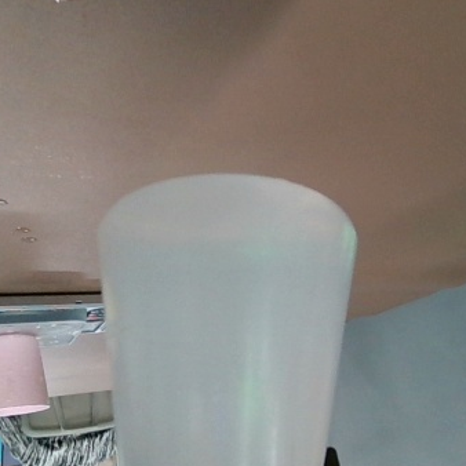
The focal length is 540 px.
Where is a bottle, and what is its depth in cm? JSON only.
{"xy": [226, 386], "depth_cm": 10.8}
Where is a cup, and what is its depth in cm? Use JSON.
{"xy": [13, 374], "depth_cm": 57.5}
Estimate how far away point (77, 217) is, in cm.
42.0
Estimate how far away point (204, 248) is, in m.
0.104
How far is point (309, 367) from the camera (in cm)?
11.6
